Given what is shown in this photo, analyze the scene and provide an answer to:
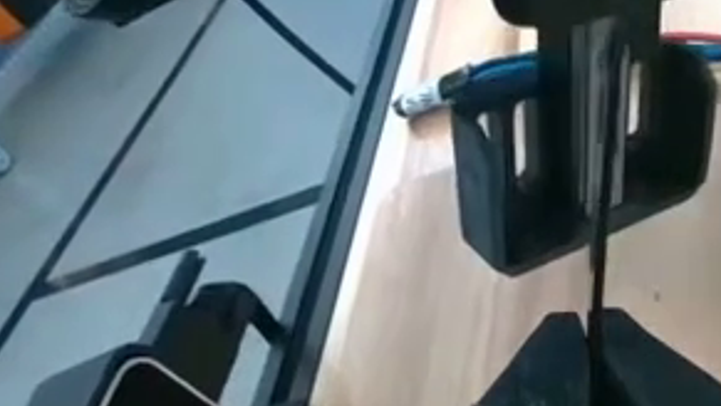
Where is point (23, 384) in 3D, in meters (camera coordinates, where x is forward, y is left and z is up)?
(1.966, 0.742, -0.410)

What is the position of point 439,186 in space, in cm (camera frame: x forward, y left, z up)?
(24.2, -2.5, 0.5)

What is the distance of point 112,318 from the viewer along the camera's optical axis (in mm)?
1954

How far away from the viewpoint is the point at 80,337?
1.971m

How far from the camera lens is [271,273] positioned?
1.702 m

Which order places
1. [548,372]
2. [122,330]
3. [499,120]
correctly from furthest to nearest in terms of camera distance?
[122,330]
[499,120]
[548,372]

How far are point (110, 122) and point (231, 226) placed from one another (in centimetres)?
118.5

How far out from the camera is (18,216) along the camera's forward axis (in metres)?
2.761

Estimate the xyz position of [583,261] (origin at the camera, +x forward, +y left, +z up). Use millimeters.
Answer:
(185, -53, -14)

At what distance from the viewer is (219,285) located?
0.215 meters

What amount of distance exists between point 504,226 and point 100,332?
190.9 centimetres

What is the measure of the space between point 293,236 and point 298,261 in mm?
1496

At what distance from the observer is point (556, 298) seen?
18.3 cm

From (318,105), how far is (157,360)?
196.8cm

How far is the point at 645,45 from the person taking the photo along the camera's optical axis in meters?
0.148

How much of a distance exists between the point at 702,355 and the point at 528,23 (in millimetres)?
78

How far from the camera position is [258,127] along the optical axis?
87.59 inches

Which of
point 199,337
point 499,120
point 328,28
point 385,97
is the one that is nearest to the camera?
point 499,120

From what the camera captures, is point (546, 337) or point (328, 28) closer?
point (546, 337)

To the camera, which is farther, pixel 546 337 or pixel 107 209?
pixel 107 209

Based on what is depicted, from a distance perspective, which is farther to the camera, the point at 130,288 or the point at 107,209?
the point at 107,209

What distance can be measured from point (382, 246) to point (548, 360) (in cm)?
15.5

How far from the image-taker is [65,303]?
2139mm
